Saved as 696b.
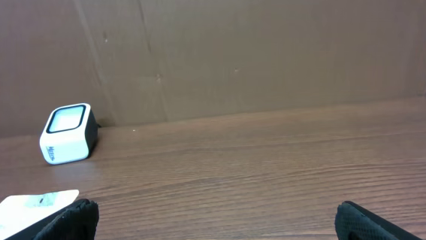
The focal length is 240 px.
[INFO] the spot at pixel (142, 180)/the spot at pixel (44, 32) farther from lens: The spot at pixel (44, 32)
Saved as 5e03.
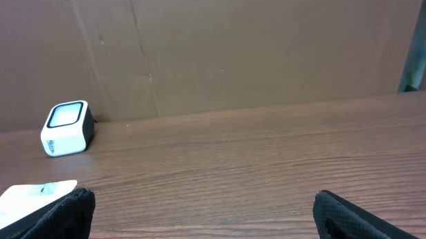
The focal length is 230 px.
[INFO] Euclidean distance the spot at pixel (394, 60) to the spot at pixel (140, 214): 70.5 centimetres
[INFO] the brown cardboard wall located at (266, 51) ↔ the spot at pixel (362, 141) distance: 30.1 centimetres
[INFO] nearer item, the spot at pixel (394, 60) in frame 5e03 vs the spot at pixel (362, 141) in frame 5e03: The spot at pixel (362, 141) in frame 5e03
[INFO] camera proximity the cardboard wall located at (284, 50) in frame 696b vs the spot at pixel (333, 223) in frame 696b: The spot at pixel (333, 223) in frame 696b
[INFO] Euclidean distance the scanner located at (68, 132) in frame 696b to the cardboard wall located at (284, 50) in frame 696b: 51.5 centimetres
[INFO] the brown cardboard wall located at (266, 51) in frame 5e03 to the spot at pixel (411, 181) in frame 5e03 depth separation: 24.8 centimetres
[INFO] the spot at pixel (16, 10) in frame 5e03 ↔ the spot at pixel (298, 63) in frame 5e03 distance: 71.5 centimetres
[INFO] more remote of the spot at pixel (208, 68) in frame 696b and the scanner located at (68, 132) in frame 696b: The spot at pixel (208, 68) in frame 696b
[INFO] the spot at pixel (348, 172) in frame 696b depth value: 37.6 centimetres
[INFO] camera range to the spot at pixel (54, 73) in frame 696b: 62.3 centimetres
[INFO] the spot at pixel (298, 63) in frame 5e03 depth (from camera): 59.3 centimetres
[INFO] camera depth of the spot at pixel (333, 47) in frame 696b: 57.4 centimetres
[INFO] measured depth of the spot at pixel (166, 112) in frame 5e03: 64.9 centimetres
